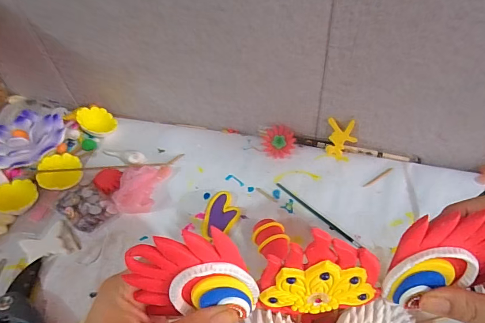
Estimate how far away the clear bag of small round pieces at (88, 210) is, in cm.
45.7
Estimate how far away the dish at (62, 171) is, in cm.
46.8
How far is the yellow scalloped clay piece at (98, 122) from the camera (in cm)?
53.0
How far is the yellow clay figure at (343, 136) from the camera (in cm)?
48.0
